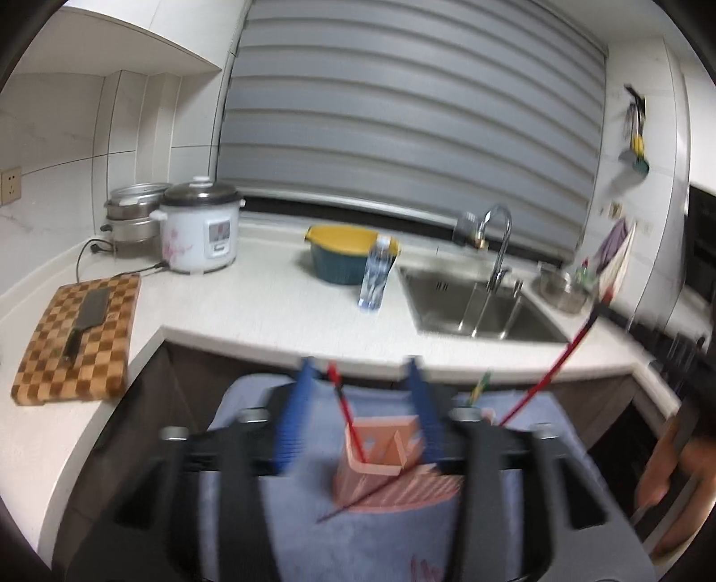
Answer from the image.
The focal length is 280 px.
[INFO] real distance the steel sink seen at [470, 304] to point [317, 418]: 79.7cm
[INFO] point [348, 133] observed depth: 85.6cm
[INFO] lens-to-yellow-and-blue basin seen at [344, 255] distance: 68.7cm
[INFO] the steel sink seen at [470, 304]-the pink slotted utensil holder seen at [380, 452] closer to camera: The pink slotted utensil holder
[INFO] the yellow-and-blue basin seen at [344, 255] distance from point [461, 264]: 56.1cm
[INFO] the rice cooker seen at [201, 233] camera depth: 60.2cm
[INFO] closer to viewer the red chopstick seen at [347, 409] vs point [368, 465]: Point [368, 465]
